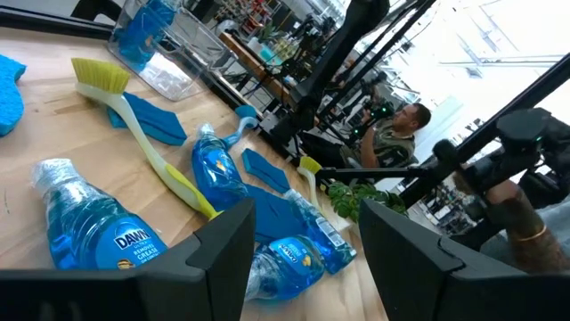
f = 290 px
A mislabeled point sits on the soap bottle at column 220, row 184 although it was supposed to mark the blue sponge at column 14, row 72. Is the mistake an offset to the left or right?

right

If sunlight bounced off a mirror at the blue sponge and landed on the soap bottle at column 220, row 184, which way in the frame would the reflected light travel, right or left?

right

